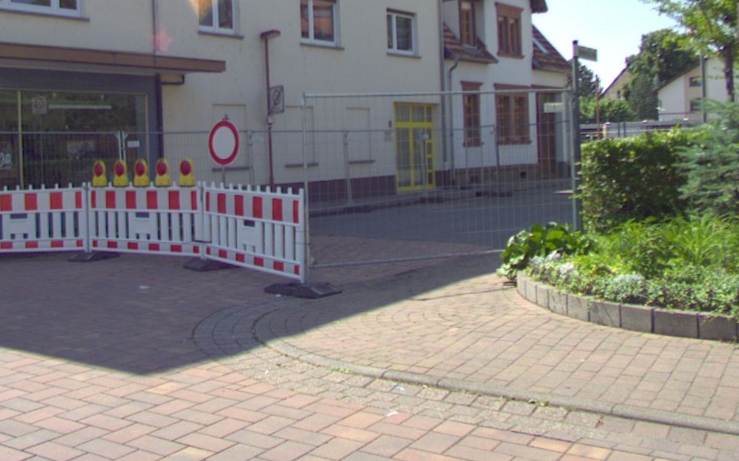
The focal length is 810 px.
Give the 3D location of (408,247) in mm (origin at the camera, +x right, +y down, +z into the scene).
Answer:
(576, 251, 13071)

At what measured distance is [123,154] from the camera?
14.2m

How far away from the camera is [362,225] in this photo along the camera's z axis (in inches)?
668

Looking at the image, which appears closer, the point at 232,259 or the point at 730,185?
the point at 730,185

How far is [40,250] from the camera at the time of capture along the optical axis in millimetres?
11460

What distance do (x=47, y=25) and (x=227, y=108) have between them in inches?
210

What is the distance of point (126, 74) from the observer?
16517 mm

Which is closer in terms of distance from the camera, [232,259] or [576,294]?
[576,294]

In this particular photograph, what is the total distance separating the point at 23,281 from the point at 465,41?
22435mm

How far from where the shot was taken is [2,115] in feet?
62.1

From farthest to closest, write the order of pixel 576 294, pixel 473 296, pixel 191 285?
1. pixel 191 285
2. pixel 473 296
3. pixel 576 294

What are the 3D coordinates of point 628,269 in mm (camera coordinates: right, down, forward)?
(2208, 306, 7721)

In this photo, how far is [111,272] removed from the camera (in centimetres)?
1017

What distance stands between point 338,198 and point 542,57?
1506 cm

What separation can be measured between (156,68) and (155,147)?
2.33m

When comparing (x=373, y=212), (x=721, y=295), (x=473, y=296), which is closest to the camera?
(x=721, y=295)

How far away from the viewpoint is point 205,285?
31.3 feet

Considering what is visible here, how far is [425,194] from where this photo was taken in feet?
75.3

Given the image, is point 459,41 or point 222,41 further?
point 459,41

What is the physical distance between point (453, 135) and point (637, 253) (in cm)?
1945

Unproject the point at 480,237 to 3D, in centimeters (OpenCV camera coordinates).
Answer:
(183, 8, 1449)

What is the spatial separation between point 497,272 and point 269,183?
37.4 feet

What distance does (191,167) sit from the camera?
1829cm
